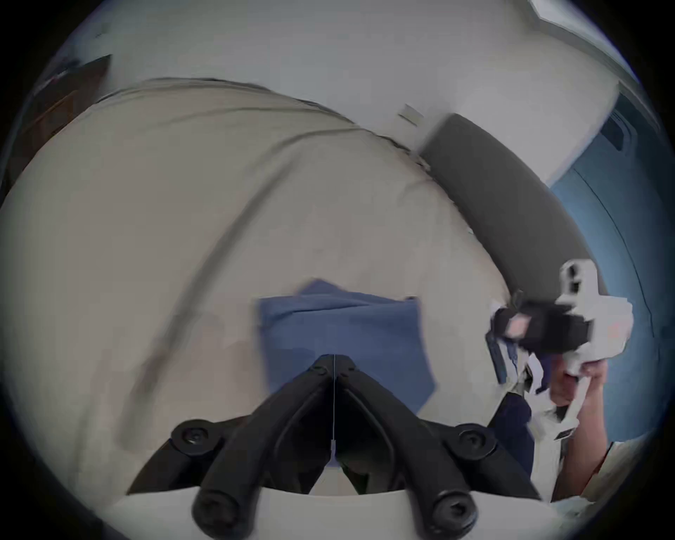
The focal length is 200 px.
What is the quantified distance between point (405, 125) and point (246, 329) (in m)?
1.49

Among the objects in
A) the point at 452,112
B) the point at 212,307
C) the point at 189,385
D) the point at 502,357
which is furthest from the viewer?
the point at 452,112

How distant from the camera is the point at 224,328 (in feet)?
0.58

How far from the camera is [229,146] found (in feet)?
1.07

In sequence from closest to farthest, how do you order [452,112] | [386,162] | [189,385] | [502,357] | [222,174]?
[189,385]
[222,174]
[502,357]
[386,162]
[452,112]

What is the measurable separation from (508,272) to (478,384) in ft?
2.43

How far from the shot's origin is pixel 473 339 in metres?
0.38

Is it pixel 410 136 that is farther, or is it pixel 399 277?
pixel 410 136

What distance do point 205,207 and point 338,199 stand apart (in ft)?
0.82

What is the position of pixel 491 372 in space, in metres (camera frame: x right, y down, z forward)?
(0.381, 0.253, 0.356)

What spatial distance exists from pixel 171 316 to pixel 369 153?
0.81m

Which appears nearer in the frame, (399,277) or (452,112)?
(399,277)

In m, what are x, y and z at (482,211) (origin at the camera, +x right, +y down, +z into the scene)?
(0.801, -0.326, 0.885)

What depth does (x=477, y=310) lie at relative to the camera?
1.494ft

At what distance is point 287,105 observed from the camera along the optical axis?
0.68 m

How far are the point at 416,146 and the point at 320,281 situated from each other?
1.49m

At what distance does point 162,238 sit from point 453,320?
0.52 m

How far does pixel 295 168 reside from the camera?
1.265ft

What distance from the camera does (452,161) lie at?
103.7 centimetres

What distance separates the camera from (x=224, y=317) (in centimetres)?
18.1

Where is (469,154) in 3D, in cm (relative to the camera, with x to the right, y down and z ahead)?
(81.5, -72.3, 92.3)

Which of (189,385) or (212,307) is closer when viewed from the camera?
(189,385)

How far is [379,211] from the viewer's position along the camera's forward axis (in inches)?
17.87
